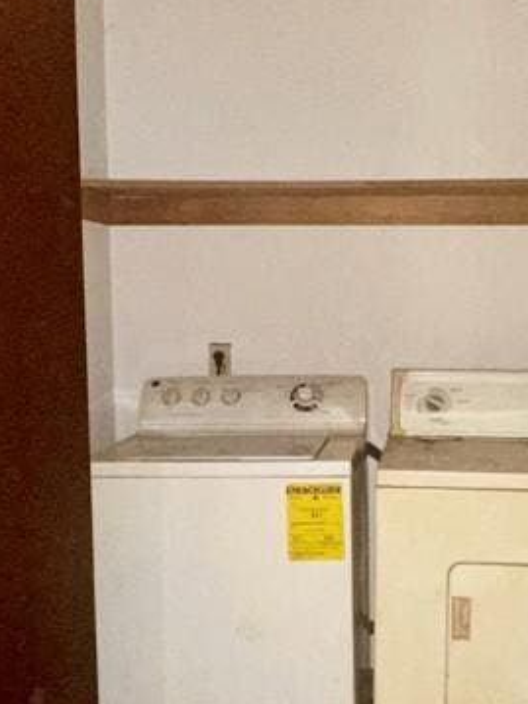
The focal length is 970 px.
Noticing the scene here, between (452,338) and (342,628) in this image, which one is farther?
(452,338)

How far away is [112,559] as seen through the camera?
2403 millimetres

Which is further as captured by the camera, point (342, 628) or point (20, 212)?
point (342, 628)

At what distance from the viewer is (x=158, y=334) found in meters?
3.07

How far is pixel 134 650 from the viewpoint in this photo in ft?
7.89

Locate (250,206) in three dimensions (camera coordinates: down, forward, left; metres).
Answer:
(-0.42, 2.86, 0.04)

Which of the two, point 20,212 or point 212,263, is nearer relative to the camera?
point 20,212

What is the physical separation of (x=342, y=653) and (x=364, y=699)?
740 millimetres

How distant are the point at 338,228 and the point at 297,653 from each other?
4.23ft

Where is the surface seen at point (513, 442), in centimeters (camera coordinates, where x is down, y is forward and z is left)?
(25, 258, -68)

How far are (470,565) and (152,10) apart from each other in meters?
1.88

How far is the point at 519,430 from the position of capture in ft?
8.67

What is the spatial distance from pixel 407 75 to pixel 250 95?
1.55ft

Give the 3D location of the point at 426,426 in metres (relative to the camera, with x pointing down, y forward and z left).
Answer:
(0.21, 2.67, -0.46)

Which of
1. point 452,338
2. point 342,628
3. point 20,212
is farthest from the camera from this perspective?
point 452,338

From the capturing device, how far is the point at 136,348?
3.08 m

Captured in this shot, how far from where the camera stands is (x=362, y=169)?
2.94m

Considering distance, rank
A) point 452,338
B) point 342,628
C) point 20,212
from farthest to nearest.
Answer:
point 452,338, point 342,628, point 20,212

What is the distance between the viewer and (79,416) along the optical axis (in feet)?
7.00

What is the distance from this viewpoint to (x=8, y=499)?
6.33ft

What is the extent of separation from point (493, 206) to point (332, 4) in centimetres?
77

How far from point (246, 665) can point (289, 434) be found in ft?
2.26

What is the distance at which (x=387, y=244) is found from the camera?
294cm
